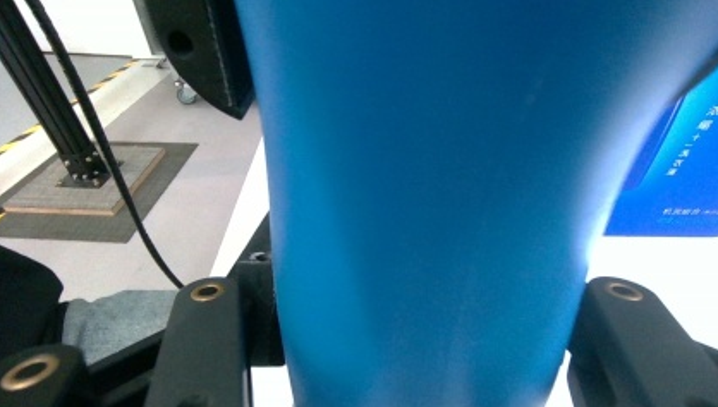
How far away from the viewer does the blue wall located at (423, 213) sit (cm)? approx. 4.6 cm
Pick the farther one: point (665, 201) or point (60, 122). point (60, 122)
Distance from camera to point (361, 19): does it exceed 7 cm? no
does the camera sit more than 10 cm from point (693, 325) yes
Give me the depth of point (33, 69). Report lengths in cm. approx. 113.7 cm
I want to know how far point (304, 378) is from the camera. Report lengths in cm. approx. 7.1 cm
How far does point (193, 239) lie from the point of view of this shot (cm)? approx. 119.5 cm
